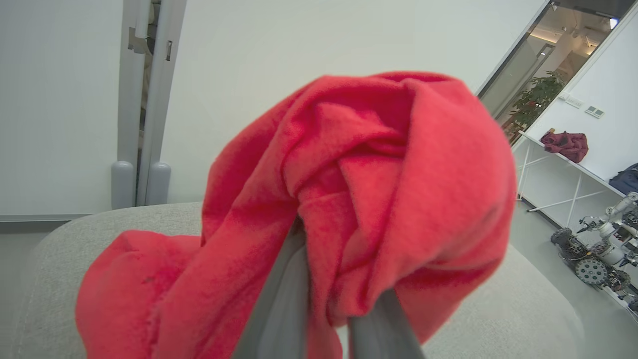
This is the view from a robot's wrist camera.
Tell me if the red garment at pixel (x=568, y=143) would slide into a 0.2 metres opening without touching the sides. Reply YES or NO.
NO

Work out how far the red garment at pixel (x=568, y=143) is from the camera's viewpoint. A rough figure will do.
2.6 metres

